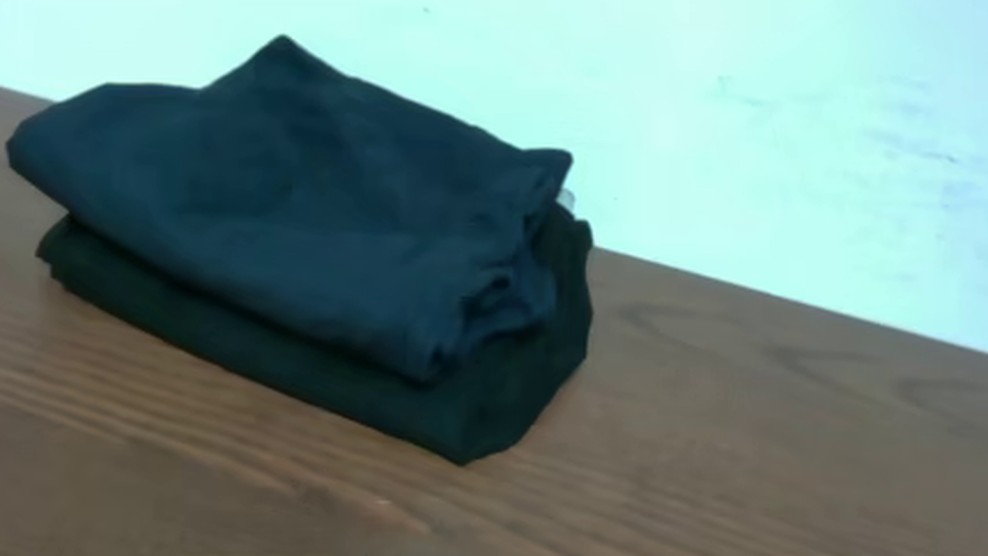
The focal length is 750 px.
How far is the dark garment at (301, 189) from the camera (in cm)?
39.8
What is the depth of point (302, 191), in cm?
43.2
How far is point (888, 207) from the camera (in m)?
0.57
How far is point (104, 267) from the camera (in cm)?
38.5
